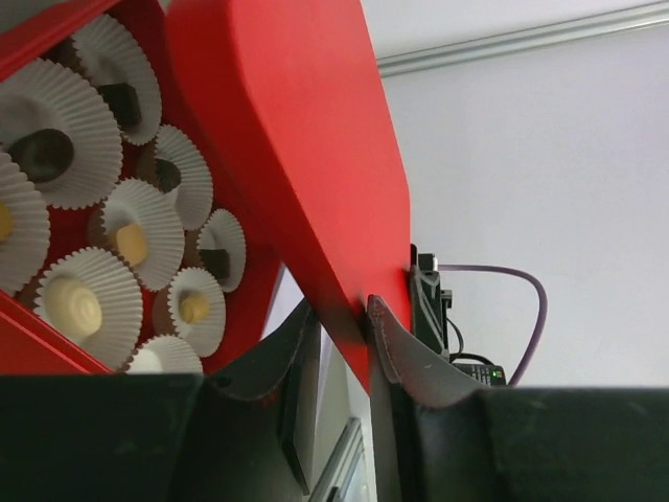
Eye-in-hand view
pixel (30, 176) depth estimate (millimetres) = 210
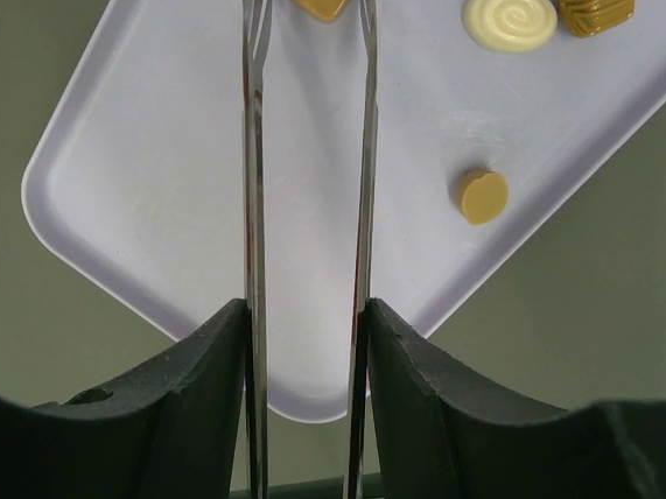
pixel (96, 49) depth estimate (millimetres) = 213
